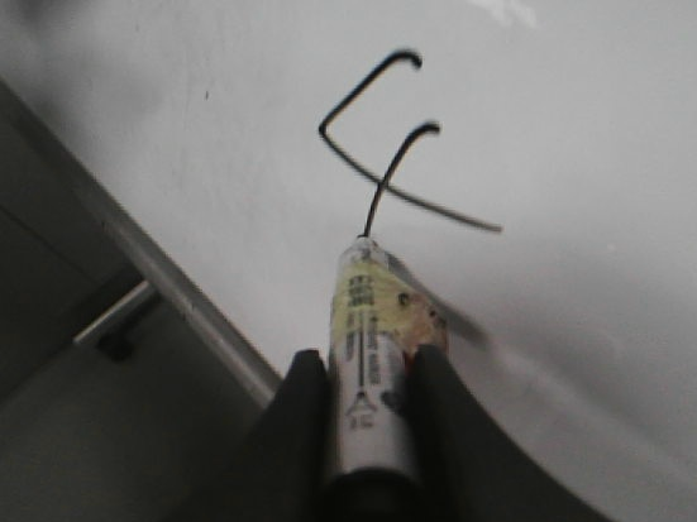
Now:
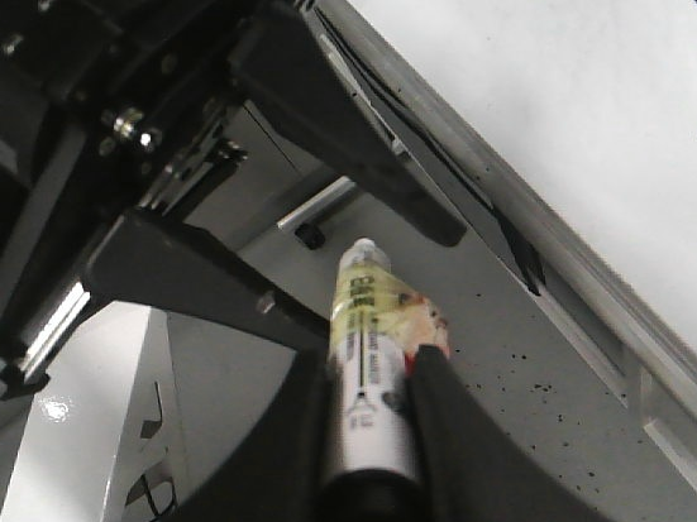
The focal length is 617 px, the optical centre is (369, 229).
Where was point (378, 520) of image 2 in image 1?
on the gripper
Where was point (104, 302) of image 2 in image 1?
moved
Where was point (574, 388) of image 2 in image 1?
hidden
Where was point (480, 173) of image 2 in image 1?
[187, 317]
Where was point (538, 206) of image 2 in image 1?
[243, 350]
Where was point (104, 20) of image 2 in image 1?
out of view
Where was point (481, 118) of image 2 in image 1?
[182, 256]
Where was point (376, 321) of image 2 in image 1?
moved
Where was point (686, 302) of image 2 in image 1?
hidden
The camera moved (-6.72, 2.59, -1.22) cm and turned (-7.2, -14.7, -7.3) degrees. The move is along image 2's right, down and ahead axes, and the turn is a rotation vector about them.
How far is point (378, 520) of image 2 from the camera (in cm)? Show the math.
Match in image 1: it moves with the camera, so can't triangulate
Depth ≈ 7.7 cm
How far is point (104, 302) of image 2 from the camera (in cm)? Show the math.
Match in image 1: it moved, so can't triangulate
Depth ≈ 17.2 cm
